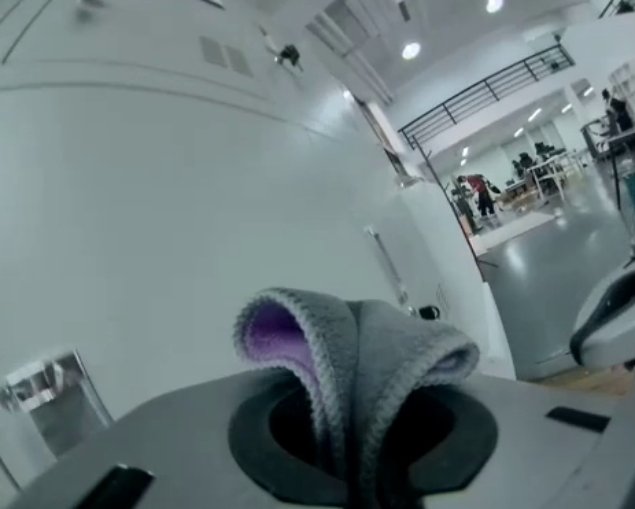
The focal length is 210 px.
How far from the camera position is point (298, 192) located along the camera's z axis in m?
0.181

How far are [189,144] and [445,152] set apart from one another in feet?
20.989

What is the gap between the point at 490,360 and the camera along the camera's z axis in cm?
39.8

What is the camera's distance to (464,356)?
0.166 feet

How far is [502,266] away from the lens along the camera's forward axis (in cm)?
167.8

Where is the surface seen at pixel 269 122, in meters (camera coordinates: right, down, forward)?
(-0.052, -0.132, 0.190)

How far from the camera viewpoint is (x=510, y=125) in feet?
11.683

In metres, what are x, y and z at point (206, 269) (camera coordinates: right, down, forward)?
(-0.058, 0.008, 0.104)

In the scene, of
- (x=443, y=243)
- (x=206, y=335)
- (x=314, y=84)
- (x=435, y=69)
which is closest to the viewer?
(x=206, y=335)

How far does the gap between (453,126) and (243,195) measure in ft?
21.144

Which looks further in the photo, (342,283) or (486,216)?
(486,216)

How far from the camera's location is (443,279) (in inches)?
17.30

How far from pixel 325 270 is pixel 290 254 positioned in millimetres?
35

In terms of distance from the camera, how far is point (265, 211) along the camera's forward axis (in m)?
0.146

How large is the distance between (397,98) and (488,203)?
4003 mm

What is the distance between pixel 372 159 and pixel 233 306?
40.2cm

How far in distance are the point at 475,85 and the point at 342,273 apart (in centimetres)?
689.1

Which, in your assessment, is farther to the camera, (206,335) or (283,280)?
(283,280)

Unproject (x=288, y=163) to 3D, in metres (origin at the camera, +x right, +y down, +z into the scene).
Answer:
(-0.029, -0.085, 0.187)

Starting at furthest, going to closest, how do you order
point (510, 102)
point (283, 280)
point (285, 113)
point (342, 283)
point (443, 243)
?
point (510, 102), point (443, 243), point (285, 113), point (342, 283), point (283, 280)

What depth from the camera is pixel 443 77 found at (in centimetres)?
392.2

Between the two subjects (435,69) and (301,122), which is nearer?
(301,122)

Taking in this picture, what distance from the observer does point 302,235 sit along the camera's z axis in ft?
0.539
